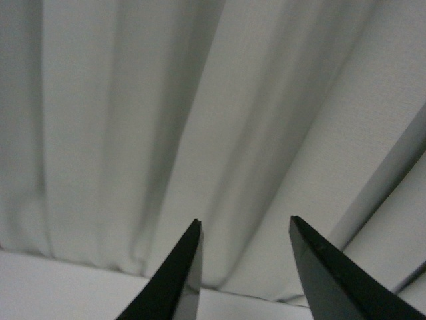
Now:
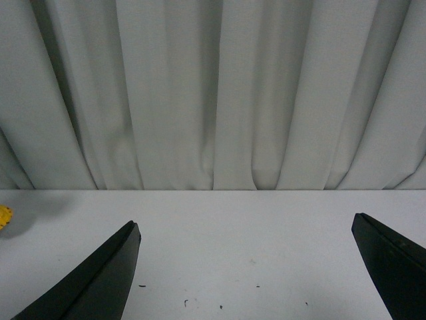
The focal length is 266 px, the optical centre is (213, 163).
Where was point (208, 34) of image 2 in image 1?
[158, 90]
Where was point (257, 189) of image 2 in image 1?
hidden
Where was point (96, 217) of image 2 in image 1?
out of view
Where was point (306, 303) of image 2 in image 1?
out of view
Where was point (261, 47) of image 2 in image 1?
[225, 133]
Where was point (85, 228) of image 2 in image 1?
out of view
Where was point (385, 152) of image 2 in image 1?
hidden
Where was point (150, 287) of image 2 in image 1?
out of view
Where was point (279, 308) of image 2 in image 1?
out of view
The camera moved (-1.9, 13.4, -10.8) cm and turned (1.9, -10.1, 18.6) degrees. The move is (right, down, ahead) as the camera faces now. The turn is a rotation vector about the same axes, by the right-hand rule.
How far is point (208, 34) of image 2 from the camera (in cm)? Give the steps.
Match in image 1: (158, 90)
Lens distortion: small
Corrected for the turn = (158, 90) rotated by (-1.9, 10.1, -18.6) degrees = (187, 114)
Disparity in y = 114 - 34 = 80 px
Pixels from centre = 114 - 163 = -49 px
Depth = (focal length * move down - pixels from centre * move ahead) / disparity = (266 * 13.4 - (-49) * (-10.8)) / 80 = (3564.4 - 529.2) / 80 = 3035.2 / 80 = 37.9 cm
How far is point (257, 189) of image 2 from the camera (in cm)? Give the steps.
Match in image 1: hidden, so can't triangulate
Estimated depth: about 54.1 cm
